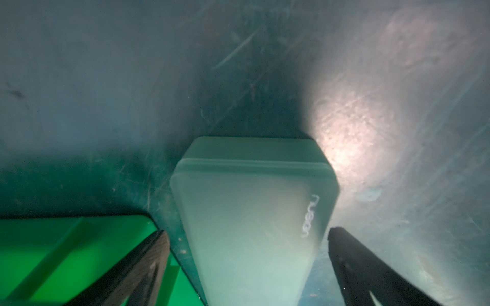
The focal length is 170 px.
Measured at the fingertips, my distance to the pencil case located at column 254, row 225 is 22 millimeters.
